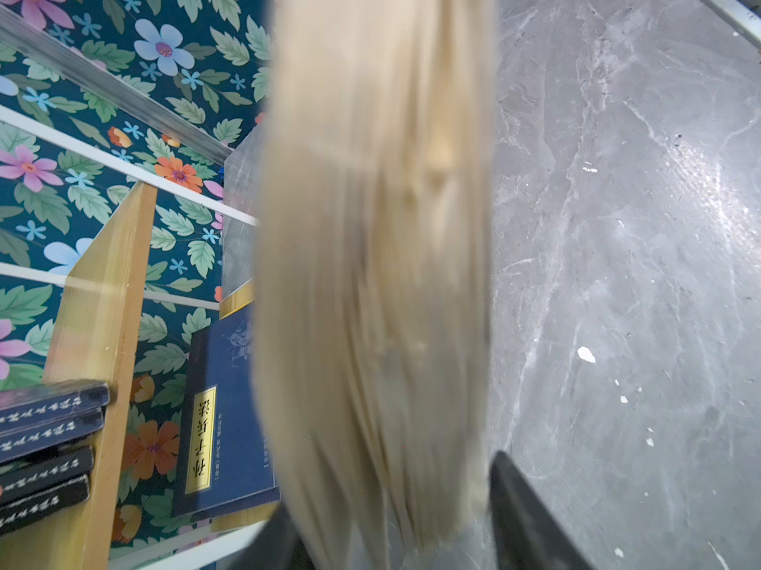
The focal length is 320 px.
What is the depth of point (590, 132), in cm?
28.5
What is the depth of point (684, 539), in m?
0.195
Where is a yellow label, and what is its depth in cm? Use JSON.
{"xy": [203, 410], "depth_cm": 34.1}
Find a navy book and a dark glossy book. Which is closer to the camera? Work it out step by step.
Navy book: at (225, 476), depth ≈ 30.0 cm
Dark glossy book: at (47, 501), depth ≈ 17.1 cm
Depths: 17.1 < 30.0
Closer: dark glossy book
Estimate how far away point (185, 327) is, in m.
0.552
